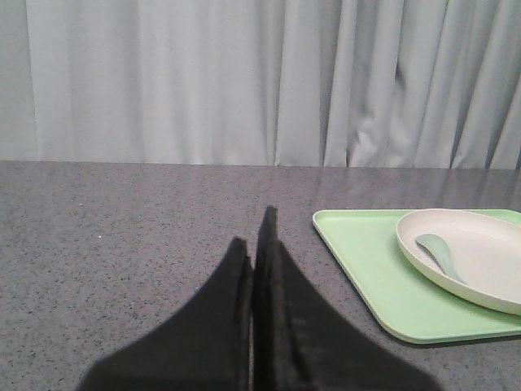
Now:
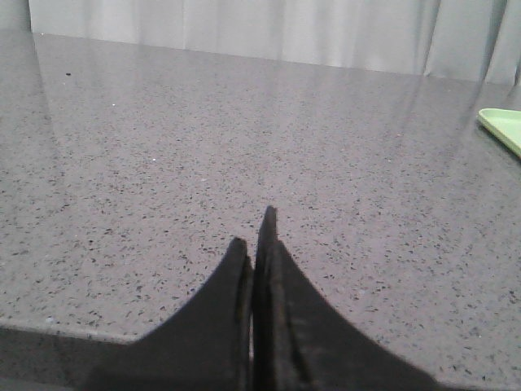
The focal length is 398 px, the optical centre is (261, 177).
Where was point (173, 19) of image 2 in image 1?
[25, 133]
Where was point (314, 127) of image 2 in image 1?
[172, 259]
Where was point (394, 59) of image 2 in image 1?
[248, 153]
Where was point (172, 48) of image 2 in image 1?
[27, 160]
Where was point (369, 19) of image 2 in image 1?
[222, 122]
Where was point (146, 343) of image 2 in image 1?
on the gripper
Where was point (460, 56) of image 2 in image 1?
[301, 147]
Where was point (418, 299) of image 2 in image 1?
out of view
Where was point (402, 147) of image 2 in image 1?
hidden
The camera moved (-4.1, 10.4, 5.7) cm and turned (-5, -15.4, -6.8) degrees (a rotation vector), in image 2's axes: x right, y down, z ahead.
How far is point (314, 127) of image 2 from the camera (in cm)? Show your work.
Same point in image 1: (172, 259)
Lens distortion: small
Corrected for the turn = (172, 259) rotated by (5, 15.4, 6.8) degrees = (274, 217)
Disparity in y = 217 − 127 = 90 px
Pixels from centre = 217 − 177 = 40 px
Depth = (focal length × move down − pixels from centre × move ahead) ÷ disparity = (398 × 10.4 − 40 × 5.7) ÷ 90 = (4139.2 − 228) ÷ 90 = 3911.2 ÷ 90 = 43.5 cm
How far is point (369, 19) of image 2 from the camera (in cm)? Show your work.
Same point in image 1: (222, 122)
Lens distortion: small
Corrected for the turn = (222, 122) rotated by (5, 15.4, 6.8) degrees = (339, 87)
Disparity in y = 87 − 19 = 68 px
Pixels from centre = 87 − 177 = -90 px
Depth = (focal length × move down − pixels from centre × move ahead) ÷ disparity = (398 × 10.4 − (-90) × 5.7) ÷ 68 = (4139.2 − (-513)) ÷ 68 = 4652.2 ÷ 68 = 68.4 cm
